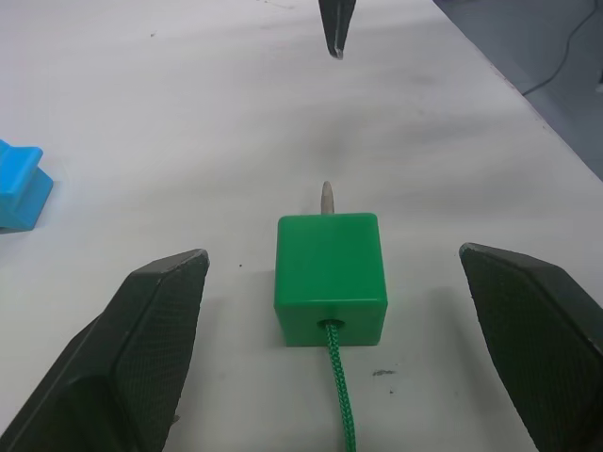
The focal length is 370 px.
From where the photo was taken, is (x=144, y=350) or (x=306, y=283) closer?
(x=144, y=350)

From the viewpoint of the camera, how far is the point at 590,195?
0.454ft

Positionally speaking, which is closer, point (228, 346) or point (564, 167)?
point (228, 346)

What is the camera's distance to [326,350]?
0.356 feet

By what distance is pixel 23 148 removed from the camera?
0.152m

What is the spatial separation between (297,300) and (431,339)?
0.147ft

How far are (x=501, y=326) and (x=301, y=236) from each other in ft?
0.173

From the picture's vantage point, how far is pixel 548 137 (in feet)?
0.531

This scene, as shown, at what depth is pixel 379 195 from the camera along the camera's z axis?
14.6 centimetres

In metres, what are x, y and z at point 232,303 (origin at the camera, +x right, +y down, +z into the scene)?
(-0.022, 0.025, 0.120)

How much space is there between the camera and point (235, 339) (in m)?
0.112

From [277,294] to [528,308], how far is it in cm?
5.4

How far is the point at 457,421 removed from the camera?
0.304ft

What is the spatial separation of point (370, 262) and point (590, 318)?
46mm

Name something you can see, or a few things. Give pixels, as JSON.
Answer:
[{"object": "lace", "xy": [343, 400]}]

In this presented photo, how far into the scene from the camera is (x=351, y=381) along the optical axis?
0.336 feet

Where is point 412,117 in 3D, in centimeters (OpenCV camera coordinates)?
(5.4, -5.2, 17.9)

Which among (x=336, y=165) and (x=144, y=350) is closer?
(x=144, y=350)
